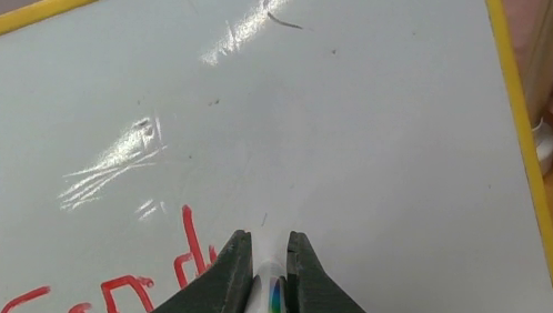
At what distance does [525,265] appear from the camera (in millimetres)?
197

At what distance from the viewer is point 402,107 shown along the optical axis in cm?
18.3

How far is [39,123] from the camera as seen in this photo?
6.86 inches

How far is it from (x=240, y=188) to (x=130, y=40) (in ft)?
0.217

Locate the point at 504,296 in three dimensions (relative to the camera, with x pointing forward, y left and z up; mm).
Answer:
(199, -98, -60)

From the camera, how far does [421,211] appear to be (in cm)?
19.0

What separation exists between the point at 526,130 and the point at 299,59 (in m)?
0.095

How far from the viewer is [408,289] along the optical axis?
0.195 m

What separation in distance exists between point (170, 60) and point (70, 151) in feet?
0.162

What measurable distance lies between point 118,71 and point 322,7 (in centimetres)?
7.7

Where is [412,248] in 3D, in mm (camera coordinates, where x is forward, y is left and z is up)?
(192, -56, -38)

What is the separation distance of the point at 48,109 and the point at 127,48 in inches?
1.41

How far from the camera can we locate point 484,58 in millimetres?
182

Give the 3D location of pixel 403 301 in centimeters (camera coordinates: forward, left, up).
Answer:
(19.5, -5.3, -6.1)

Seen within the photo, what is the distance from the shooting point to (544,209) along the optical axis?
0.192 m

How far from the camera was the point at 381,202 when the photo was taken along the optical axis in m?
0.188

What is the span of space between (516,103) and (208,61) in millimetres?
120

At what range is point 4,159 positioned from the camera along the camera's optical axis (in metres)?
0.175
